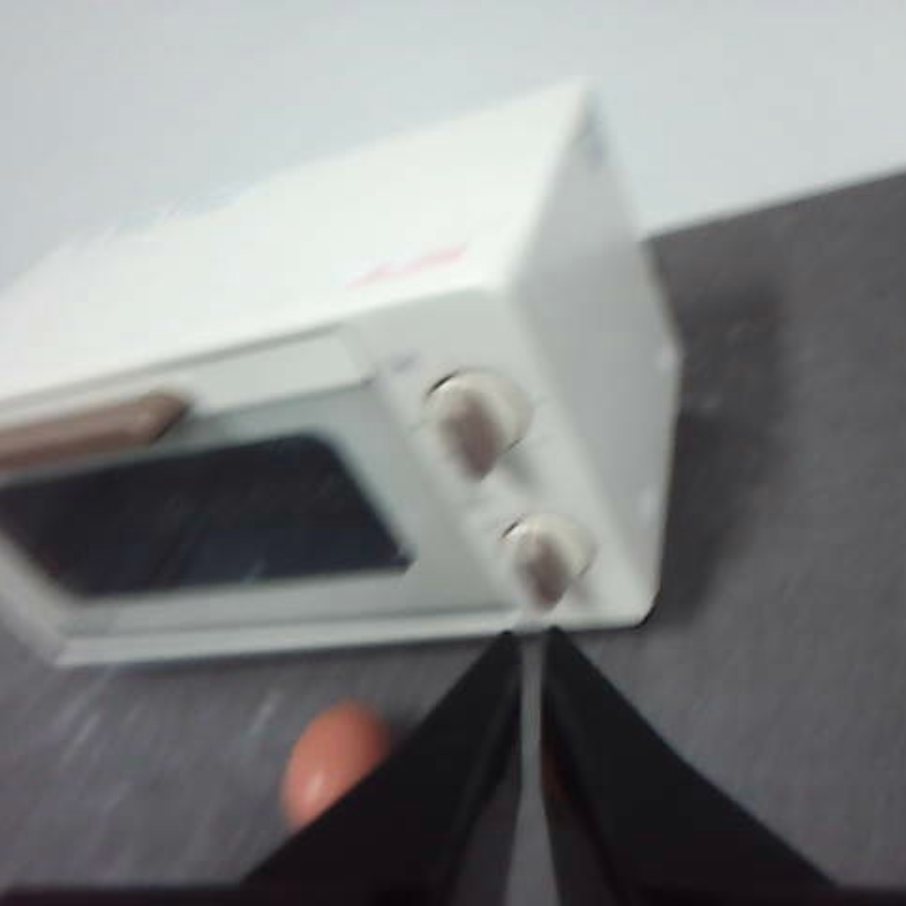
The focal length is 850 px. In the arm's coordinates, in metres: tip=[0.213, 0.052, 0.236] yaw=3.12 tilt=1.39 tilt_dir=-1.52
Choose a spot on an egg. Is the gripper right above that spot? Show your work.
Egg: pixel (342, 744)
Going straight down, the gripper lands: below the image
Offset right in the image ≈ -0.153 m
Offset up in the image ≈ 0.153 m
Image right, in the arm's axes = (cos(yaw), sin(yaw)) = (cos(3.12), sin(3.12)) = (-1.000, 0.022)
Image up, in the arm's axes = (-sin(yaw), cos(yaw)) = (-0.022, -1.000)
Move = offset right × image right + offset up × image up = -0.153 × (-1.000, 0.022) + 0.153 × (-0.022, -1.000) = (0.150, -0.156) m
New position = tip + move = (0.213, 0.052) + (0.150, -0.156) = (0.363, -0.104) m
Distance to move = √(0.150² + (-0.156)²) = 0.216 m
Lined up (within 0.02 m)? 0.216 ≥ 0.02, so no
